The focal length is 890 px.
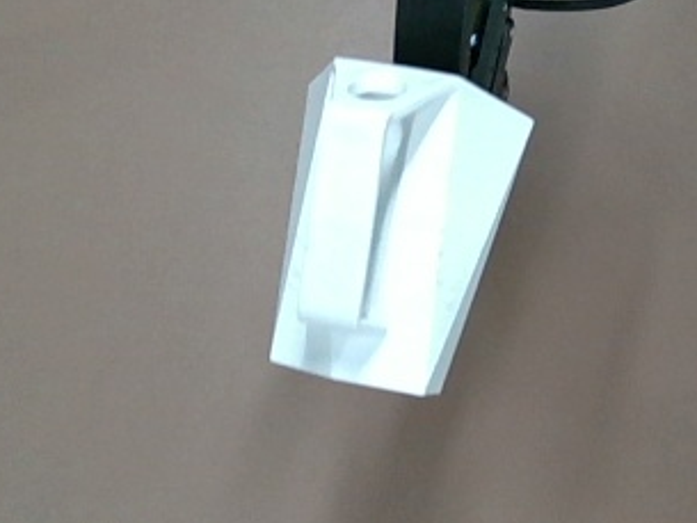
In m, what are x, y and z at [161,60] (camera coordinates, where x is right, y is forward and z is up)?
(-0.147, 0.725, 0.160)

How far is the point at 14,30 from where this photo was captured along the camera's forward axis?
2.393 ft

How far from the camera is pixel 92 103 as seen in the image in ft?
2.344

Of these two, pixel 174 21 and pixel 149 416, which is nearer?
pixel 149 416

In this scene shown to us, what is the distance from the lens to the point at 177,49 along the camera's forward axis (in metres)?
0.727

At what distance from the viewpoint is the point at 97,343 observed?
2.194 feet

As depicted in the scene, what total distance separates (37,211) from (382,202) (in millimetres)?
433

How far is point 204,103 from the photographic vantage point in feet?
2.347

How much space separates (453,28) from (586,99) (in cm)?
39.0

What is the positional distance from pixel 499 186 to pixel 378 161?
52 millimetres

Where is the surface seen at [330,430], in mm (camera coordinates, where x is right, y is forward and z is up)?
(-12, 653, -123)

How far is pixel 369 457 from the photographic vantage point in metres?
0.648

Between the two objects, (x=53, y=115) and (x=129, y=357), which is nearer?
(x=129, y=357)

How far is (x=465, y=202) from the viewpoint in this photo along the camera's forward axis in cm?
33.7

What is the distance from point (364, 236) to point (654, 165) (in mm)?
452

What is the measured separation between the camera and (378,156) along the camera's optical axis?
33.2cm

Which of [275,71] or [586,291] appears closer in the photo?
[586,291]

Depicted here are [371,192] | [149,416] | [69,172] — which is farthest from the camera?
[69,172]

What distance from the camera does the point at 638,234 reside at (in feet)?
2.265

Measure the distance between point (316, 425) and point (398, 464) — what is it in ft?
0.217

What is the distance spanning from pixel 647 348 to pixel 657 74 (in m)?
0.236

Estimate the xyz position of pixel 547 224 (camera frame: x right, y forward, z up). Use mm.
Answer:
(159, 691, 29)

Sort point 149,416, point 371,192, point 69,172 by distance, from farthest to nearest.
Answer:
1. point 69,172
2. point 149,416
3. point 371,192
